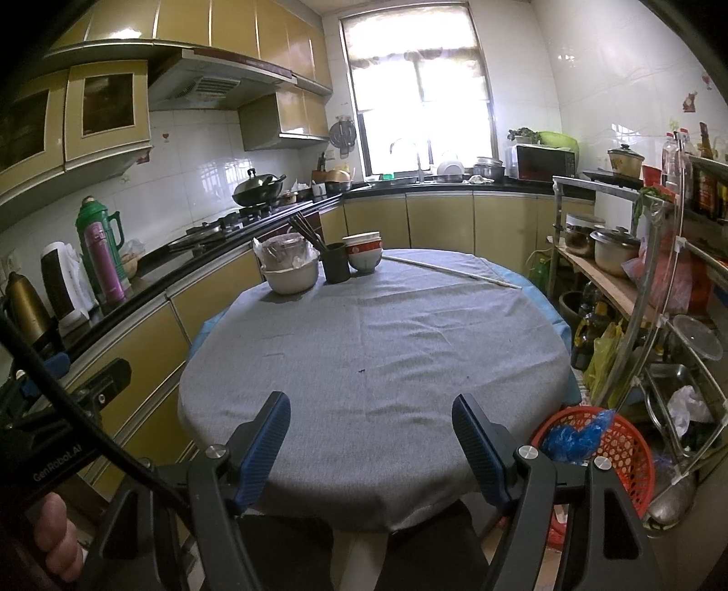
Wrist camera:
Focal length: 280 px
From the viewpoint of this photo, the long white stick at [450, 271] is 30.0 inches away.
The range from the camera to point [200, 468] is 2.6 inches.
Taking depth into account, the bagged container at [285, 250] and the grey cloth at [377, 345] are 15.7 inches apart.
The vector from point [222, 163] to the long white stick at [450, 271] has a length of 60.7 inches.
